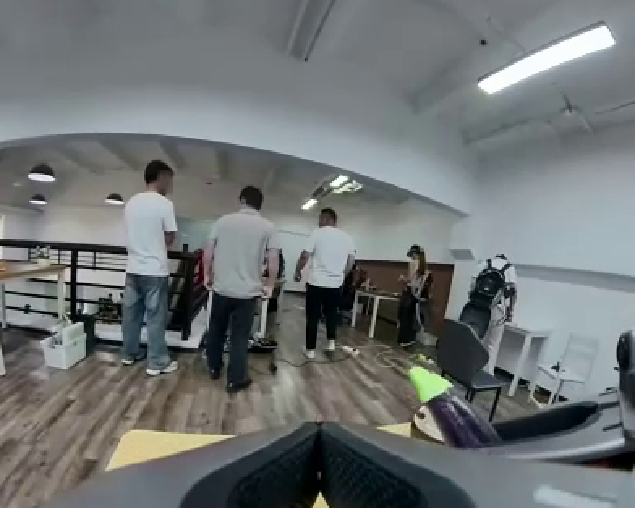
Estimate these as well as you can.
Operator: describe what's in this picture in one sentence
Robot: several people are standing around in a white-walled room with a wood-look floor, some tables and chairs, and a black railing, with parts of a gripper visible along the bottom edge.
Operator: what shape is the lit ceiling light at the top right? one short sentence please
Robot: it's a long, thin rectangle.
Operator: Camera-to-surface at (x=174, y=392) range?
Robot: Approximately 1.39 m
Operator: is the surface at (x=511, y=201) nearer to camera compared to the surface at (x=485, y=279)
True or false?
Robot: False
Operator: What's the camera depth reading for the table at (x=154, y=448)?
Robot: Approximately 0.24 m
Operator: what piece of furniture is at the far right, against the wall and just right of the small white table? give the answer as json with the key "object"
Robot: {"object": "white chair"}
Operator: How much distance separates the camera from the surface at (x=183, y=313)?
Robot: Approximately 2.31 m
